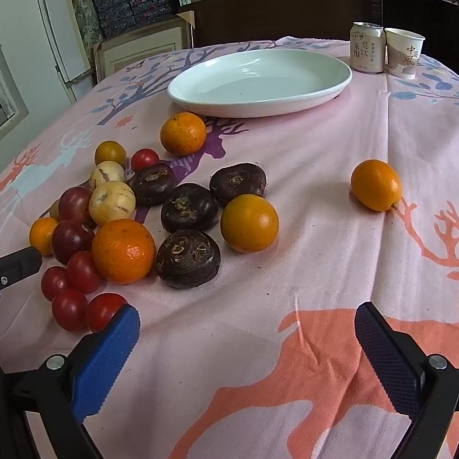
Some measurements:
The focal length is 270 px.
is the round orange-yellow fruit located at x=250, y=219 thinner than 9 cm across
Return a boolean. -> true
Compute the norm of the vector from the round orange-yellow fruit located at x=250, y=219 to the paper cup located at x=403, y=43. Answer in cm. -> Best guess: 41.4 cm.
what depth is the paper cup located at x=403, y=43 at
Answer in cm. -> I'd say 30.6 cm.
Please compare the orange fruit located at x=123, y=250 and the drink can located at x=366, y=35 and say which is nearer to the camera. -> The orange fruit is closer to the camera.
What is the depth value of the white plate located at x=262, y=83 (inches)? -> Approximately 14.2 in.
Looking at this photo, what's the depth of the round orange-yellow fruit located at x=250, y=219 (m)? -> 0.163 m.
